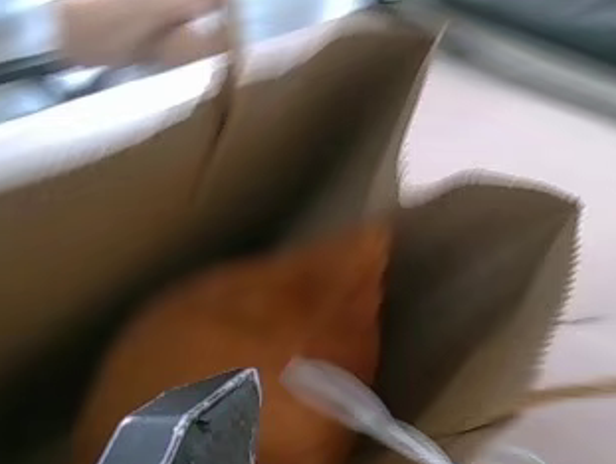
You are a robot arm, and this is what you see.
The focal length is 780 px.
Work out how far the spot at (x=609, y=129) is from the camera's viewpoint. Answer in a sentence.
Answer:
From the lens, the spot at (x=609, y=129) is about 19.4 in away.
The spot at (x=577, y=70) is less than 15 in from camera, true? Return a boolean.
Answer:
False
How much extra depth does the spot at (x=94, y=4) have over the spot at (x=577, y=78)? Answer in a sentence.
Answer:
Measured from the camera, the spot at (x=94, y=4) sits behind the spot at (x=577, y=78) by 13.5 in.
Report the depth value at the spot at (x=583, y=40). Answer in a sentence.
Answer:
The distance between the camera and the spot at (x=583, y=40) comes out to 23.1 in.
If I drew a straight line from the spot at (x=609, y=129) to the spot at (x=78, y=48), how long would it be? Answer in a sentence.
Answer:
A straight line from the spot at (x=609, y=129) to the spot at (x=78, y=48) would be 24.5 in long.
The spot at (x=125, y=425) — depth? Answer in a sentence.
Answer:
The camera is separated from the spot at (x=125, y=425) by 3.2 in.
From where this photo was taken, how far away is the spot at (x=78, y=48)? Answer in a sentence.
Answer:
From where the picture was taken, the spot at (x=78, y=48) is about 35.8 in away.
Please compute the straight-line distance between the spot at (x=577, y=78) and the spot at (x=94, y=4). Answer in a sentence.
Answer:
Taking depth into account, the spot at (x=577, y=78) and the spot at (x=94, y=4) are 22.2 in apart.
